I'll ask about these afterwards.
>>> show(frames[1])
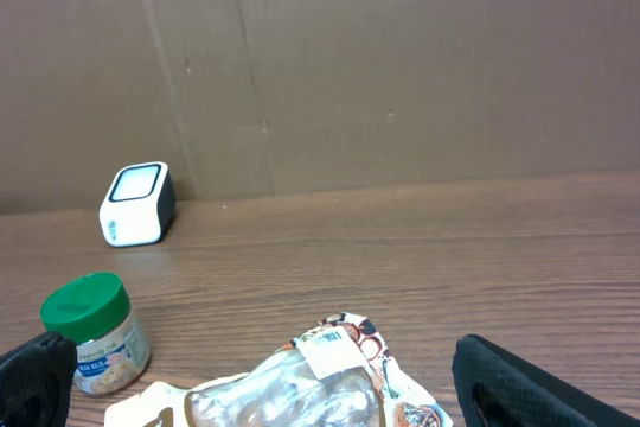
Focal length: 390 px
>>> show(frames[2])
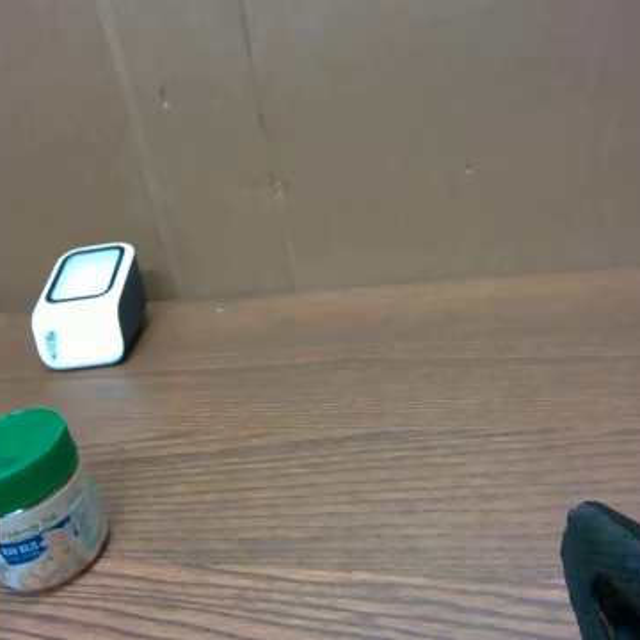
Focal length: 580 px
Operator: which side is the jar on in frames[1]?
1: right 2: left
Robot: 2
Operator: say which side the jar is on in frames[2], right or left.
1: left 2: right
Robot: 1
